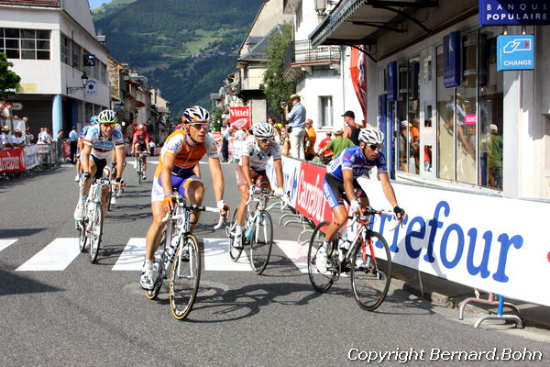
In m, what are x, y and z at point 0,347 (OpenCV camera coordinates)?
(-2.16, 1.29, 5.34)

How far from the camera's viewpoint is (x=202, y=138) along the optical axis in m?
6.90

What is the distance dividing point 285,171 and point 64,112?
134 ft

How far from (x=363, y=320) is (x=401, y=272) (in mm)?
2878

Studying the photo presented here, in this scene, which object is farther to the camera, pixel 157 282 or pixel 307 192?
pixel 307 192

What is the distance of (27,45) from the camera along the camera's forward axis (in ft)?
155

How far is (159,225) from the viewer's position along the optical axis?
6.93 m

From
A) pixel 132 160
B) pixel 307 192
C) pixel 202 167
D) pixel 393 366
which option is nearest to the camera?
pixel 393 366

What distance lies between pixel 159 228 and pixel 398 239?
3.16 m

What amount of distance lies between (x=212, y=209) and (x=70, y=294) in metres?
1.98

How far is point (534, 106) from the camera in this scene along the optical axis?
417 inches

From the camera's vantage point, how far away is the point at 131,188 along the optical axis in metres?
21.4

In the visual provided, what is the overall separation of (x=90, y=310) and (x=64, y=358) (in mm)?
1470

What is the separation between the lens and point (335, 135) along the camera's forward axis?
57.4 feet

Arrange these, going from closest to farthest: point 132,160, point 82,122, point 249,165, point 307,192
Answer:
point 249,165 → point 307,192 → point 132,160 → point 82,122

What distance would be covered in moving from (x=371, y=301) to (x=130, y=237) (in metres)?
5.73

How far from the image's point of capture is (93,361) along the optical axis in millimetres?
5055

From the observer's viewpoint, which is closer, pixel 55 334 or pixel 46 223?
pixel 55 334

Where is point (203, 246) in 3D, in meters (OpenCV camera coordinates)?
(-1.13, 1.00, 10.84)

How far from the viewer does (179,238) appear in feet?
21.4

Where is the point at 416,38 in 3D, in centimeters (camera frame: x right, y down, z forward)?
(345, -352, 1653)

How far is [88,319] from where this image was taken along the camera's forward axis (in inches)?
245

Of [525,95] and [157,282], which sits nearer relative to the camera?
[157,282]
